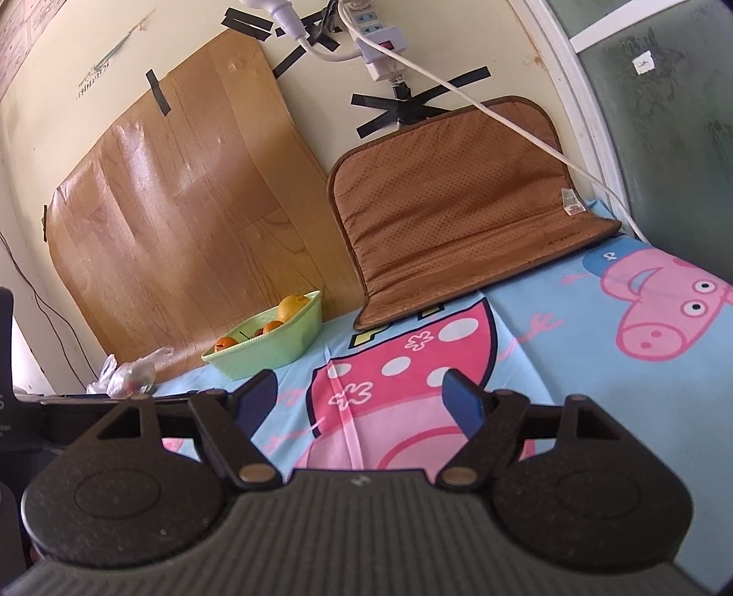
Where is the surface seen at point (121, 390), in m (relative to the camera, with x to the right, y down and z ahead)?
(-0.489, 0.202, 0.565)

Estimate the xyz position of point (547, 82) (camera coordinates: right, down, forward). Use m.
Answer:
(0.306, -0.339, 0.411)

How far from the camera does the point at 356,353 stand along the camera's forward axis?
0.375 metres

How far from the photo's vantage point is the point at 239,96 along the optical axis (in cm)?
46.8

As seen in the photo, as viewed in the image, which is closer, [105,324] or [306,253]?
[306,253]

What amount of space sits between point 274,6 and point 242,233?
0.373m

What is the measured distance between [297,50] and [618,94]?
49.1cm

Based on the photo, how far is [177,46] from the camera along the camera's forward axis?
453 mm

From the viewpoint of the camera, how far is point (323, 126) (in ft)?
1.606

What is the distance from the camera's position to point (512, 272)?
345mm

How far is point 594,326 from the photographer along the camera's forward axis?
8.26 inches

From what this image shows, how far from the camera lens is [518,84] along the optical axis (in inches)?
16.65

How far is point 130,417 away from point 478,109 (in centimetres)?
53.5

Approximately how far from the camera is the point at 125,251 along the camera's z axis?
60.8cm

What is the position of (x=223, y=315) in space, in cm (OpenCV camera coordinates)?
(-26.3, 4.3, 63.7)

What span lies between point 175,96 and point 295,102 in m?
0.239

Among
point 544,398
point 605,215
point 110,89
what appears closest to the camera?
point 544,398

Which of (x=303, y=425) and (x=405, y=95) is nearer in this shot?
(x=303, y=425)

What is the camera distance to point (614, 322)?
200 millimetres

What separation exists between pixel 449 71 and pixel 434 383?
1.493 ft

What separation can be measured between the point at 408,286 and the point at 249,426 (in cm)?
40.1

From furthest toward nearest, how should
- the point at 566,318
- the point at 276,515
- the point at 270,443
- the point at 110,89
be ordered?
1. the point at 110,89
2. the point at 270,443
3. the point at 566,318
4. the point at 276,515

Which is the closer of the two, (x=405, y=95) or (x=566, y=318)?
(x=566, y=318)
